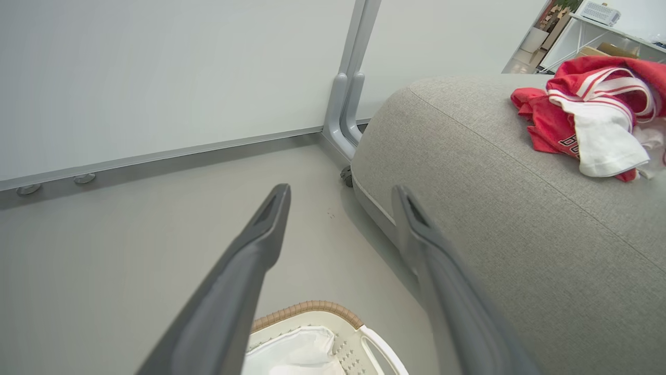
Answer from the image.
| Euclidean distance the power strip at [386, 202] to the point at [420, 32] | No power strip in view. |
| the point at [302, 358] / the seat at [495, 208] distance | 33.2 cm. |
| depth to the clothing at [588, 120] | 29.8 cm. |
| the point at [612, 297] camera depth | 26.5 cm. |
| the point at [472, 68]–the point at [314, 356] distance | 115.6 cm. |
